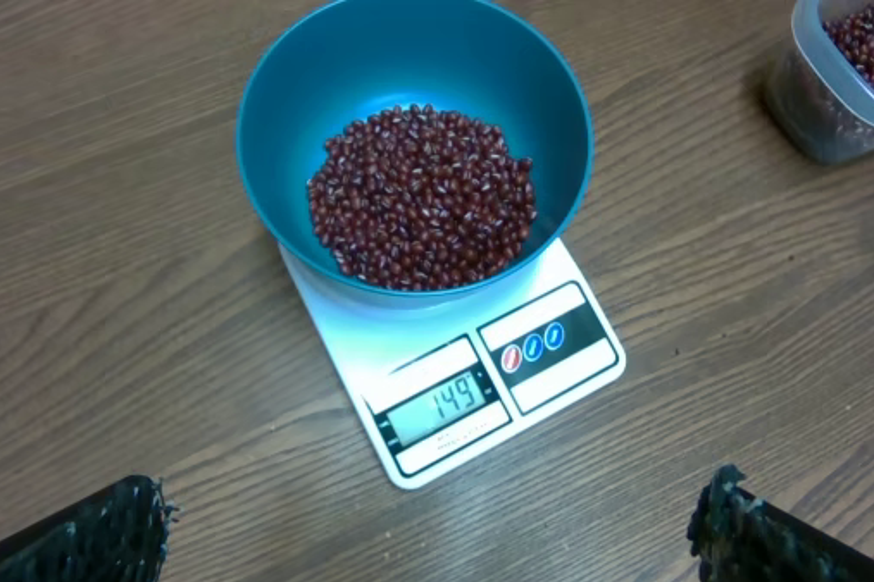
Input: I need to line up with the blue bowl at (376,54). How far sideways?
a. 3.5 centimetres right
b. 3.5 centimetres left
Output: b
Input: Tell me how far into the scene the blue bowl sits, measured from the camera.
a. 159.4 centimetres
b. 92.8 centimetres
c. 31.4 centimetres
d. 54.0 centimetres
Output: c
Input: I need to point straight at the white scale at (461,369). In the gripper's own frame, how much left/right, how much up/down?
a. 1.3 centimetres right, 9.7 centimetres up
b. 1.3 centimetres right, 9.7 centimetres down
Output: b
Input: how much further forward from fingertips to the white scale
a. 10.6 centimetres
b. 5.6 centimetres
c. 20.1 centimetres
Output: c
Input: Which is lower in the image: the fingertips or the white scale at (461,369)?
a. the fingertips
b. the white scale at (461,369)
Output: a
